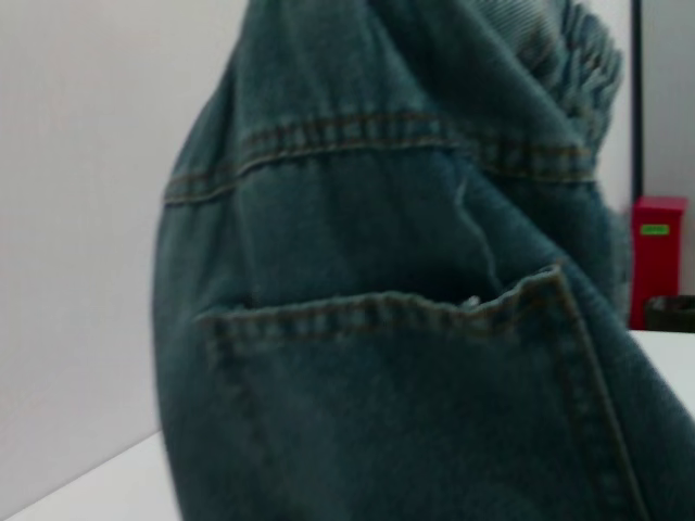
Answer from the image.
distance from camera to point (186,45)? Answer in a sentence.

The depth at point (186,45) is 48.6 centimetres.

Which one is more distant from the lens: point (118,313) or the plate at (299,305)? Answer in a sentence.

I can't spot any plate.

Can you see the red box?

yes

What depth would a depth sensor at the camera report for point (40,376)? Answer in a sentence.

Seen from the camera, point (40,376) lies at a depth of 42.7 centimetres.

